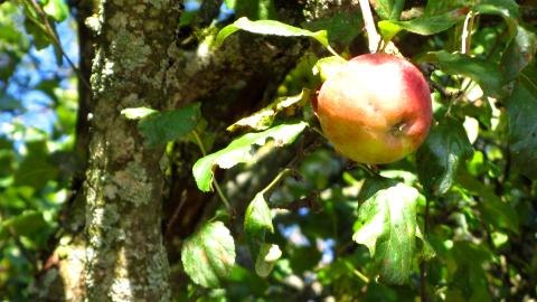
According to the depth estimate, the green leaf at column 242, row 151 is 0.757 m from the camera.
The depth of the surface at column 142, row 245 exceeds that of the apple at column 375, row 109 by 0.197 m.
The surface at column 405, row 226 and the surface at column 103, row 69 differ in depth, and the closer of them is the surface at column 405, row 226.
